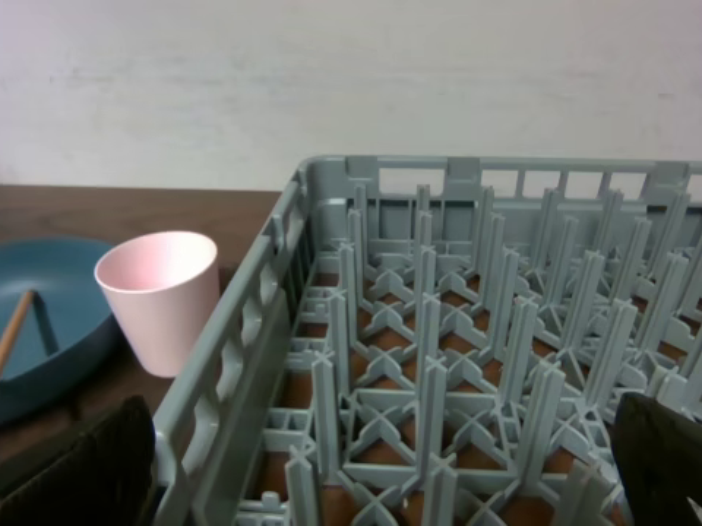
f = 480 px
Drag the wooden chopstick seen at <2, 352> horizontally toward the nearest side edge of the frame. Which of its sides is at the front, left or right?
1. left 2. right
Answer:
1.
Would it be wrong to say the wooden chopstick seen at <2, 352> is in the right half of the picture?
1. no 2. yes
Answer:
2.
